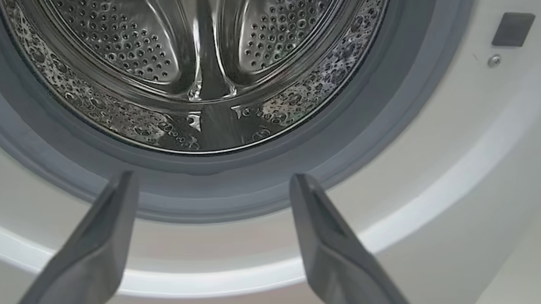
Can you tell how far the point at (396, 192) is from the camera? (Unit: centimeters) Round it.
roughly 33 cm
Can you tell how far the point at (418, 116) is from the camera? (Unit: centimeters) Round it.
roughly 30 cm
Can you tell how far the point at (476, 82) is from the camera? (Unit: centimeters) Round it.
roughly 28 cm
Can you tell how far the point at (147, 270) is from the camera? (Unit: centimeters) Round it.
roughly 34 cm
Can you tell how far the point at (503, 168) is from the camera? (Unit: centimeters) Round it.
roughly 32 cm
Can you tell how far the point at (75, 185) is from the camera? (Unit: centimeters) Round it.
roughly 29 cm
